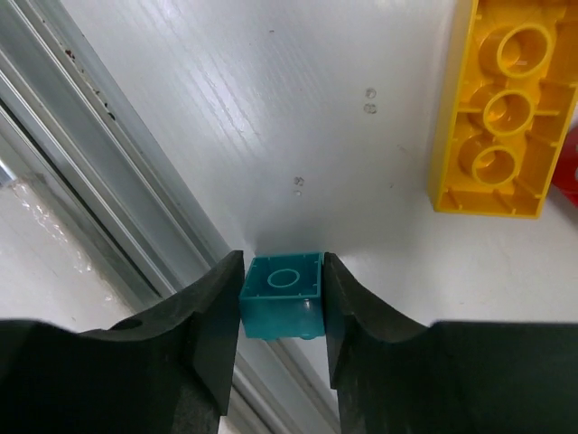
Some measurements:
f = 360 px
From the camera, how far is the point at x=302, y=204, in centimetres?
Answer: 15 cm
Let me know the depth of the point at x=560, y=247. (Unit: centimetres)
Answer: 14 cm
Looking at this photo, what's the depth of the point at x=158, y=205, in centimetres?
Answer: 17 cm
between the point at x=269, y=352 and the point at x=493, y=122 which is further from camera
Answer: the point at x=269, y=352
How much distance separates the camera from the point at x=145, y=314, in centimetres?
Answer: 8 cm
i need the depth for the point at x=313, y=51
(Unit: centimetres)
Answer: 12 cm
Please determine how far apart the point at x=493, y=122 and the point at x=313, y=51 are. (Unit: centimetres)
Answer: 6 cm
